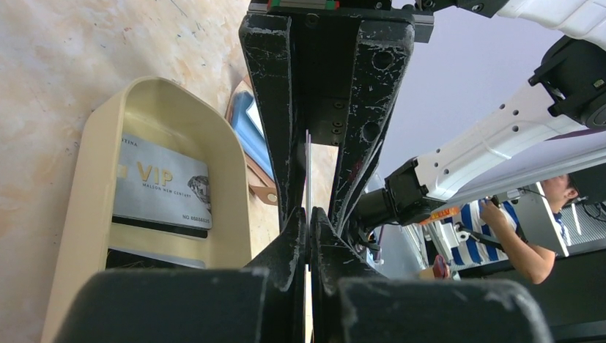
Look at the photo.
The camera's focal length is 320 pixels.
Input: I'd like the distance from the camera to the dish at <72, 215>. (Unit: cm)
Output: 15.3 centimetres
Input: Estimate the distance that separates the point at <593, 60> and the dish at <72, 215>. (Unit: cm)
Output: 45.8 centimetres
Input: Looking at this photo, what's the depth of the point at <408, 115>? (Unit: cm)
Output: 78.0 centimetres
Input: Give me the depth of the point at <228, 234>. (Unit: cm)
Output: 22.7 centimetres
Input: Find the distance between the point at <6, 60> and the camera. (Unit: cm)
Output: 16.6 centimetres
Input: Is the point at <267, 256> more remote from the camera than the point at <145, 167>?
Output: no
Input: Roughly how far is the point at <267, 256> from the point at <408, 115> in the actual scene? (Unit: cm)
Output: 76.2 centimetres
